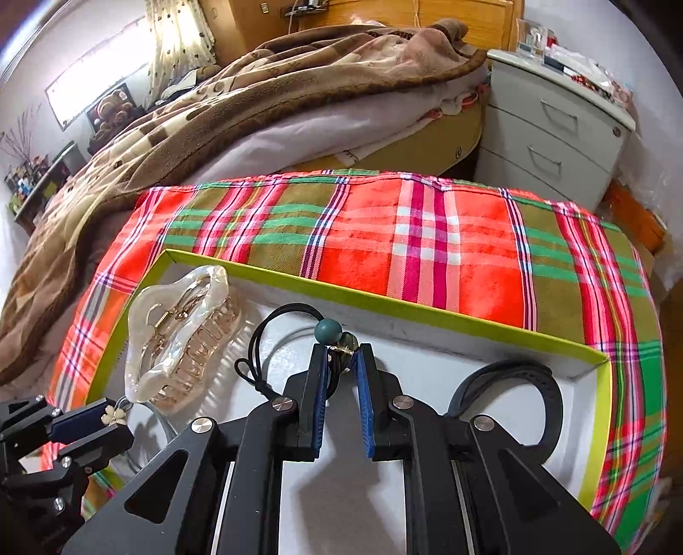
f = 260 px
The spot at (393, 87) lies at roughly 0.364 m from the camera.
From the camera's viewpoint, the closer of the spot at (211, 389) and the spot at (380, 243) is the spot at (211, 389).
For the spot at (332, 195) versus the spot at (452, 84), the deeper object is the spot at (452, 84).
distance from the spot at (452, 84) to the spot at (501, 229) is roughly 0.549 m
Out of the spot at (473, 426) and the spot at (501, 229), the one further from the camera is the spot at (501, 229).
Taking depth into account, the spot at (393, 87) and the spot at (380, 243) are 0.397 m apart.
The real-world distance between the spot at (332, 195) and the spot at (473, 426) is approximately 0.176 m.
